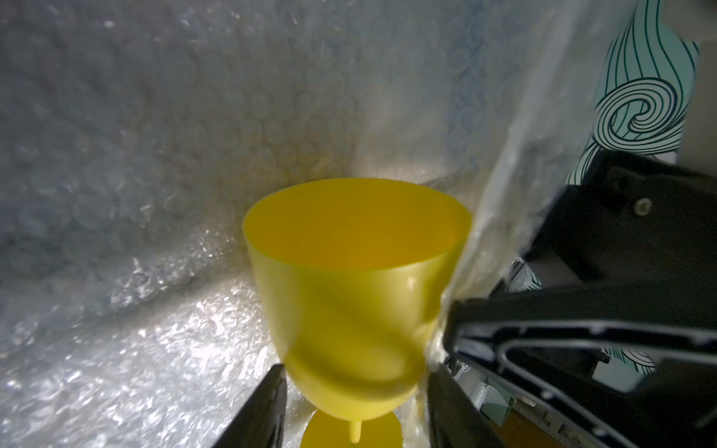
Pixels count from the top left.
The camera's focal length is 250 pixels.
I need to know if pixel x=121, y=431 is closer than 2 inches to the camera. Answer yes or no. no
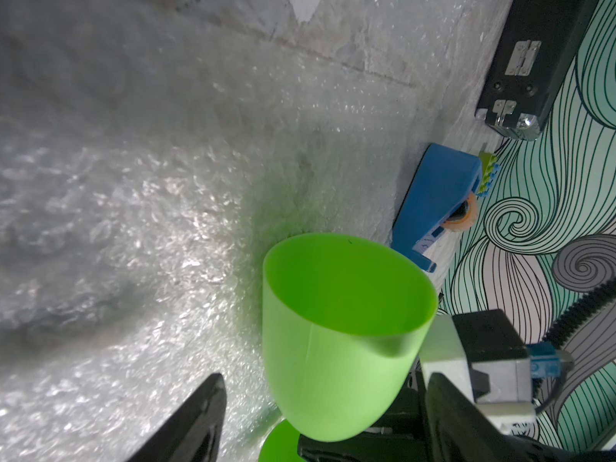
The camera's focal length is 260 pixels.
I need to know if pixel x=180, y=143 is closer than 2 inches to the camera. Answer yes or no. no
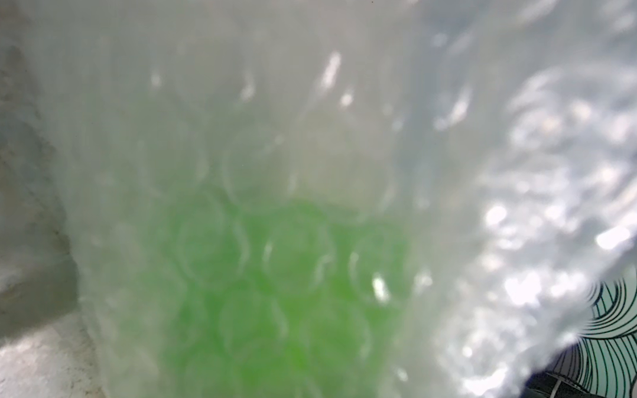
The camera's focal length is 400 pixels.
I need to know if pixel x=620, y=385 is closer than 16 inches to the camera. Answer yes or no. no
